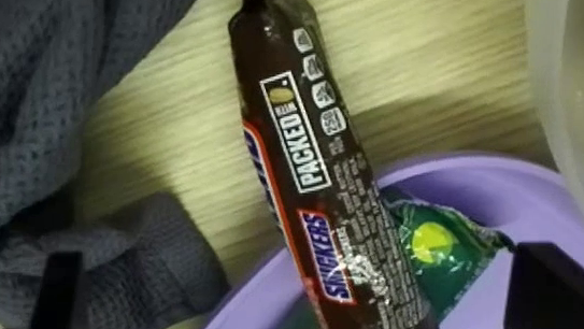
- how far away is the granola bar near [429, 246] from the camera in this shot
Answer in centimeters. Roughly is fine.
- Looks like 29 cm.
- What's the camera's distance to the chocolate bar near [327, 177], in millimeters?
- Somewhere near 261 mm.
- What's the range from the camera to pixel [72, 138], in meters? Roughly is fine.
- I'd say 0.23 m.
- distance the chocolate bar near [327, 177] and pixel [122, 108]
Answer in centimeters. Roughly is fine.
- Looks like 8 cm.
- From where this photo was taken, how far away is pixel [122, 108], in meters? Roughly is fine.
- 0.28 m or so.
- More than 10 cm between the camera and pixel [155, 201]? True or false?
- True.
